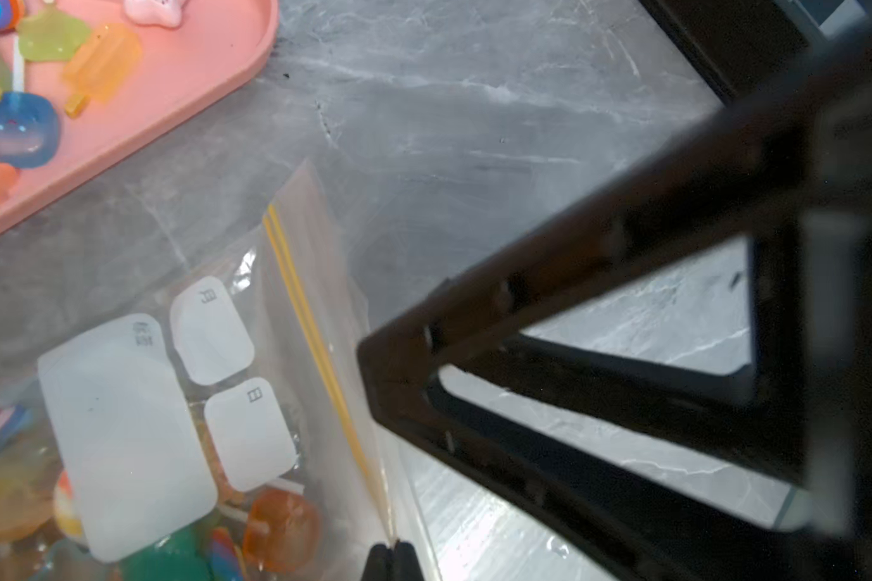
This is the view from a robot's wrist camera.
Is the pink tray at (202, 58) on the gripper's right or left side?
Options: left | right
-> left
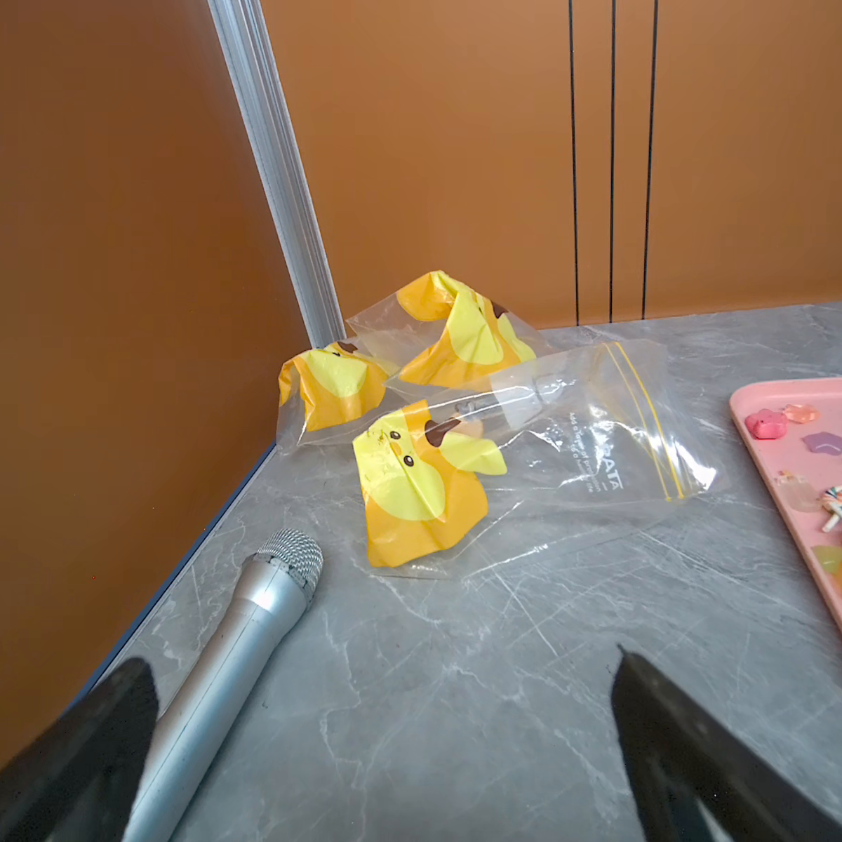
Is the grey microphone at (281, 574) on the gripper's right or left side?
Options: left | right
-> left
